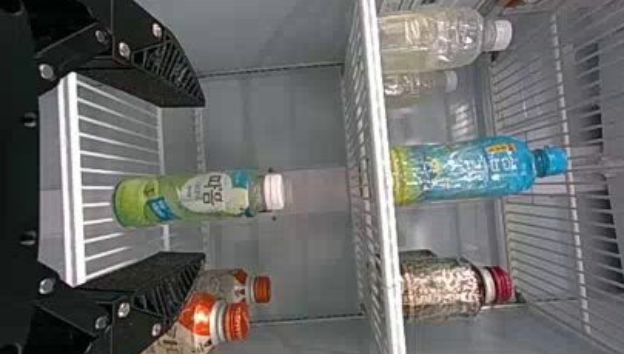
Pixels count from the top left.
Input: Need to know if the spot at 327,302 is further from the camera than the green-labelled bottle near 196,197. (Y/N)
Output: Y
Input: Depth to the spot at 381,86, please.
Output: 29 centimetres
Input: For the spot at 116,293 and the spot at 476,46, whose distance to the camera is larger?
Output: the spot at 476,46
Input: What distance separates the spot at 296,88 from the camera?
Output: 64 centimetres
